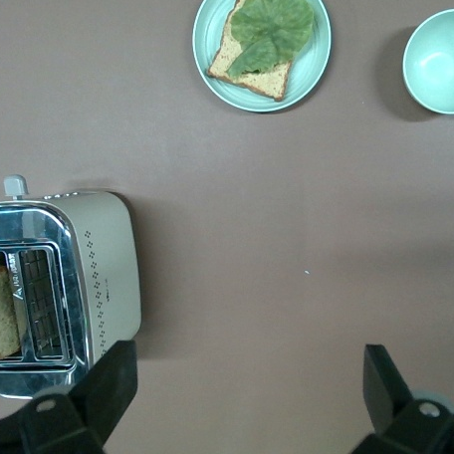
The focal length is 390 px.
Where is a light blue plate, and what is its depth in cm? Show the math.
Pixel: (310, 63)
Edge pixels: (193, 44), (331, 44)
Size in the image = 331 − 193 = 138 px
Actual size ≈ 19.8 cm
Depth = focal length × actual size ÷ size in the image = 390 × 19.8 ÷ 138 = 56.0 cm
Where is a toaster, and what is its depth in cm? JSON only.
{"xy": [65, 245], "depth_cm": 44.6}
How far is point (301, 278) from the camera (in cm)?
61.7
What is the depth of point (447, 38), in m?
0.53
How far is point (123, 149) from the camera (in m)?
0.60
